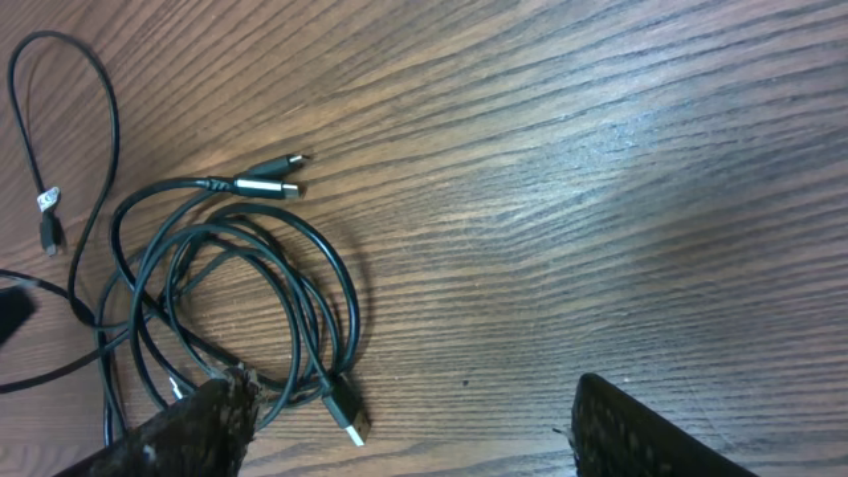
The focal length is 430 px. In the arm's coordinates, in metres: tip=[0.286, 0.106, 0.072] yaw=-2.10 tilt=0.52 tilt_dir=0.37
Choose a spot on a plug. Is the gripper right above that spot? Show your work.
Plug: pixel (342, 402)
Where the gripper would land: (507, 303)
Gap right in the image ≈ -0.074 m
Gap up in the image ≈ -0.054 m
Image right, in the arm's axes = (cos(yaw), sin(yaw)) = (cos(-2.10), sin(-2.10)) = (-0.505, -0.863)
Image up, in the arm's axes = (-sin(yaw), cos(yaw)) = (0.863, -0.505)
Move = gap right * image right + gap up * image up = -0.074 * (-0.505, -0.863) + (-0.054) * (0.863, -0.505) = (-0.009, 0.091) m
New position = tip + move = (0.286, 0.106) + (-0.009, 0.091) = (0.277, 0.197) m
Distance to move = sqrt((-0.009)^2 + 0.091^2) = 0.091 m
Lined up (within 0.02 m)? 0.091 >= 0.02, so no
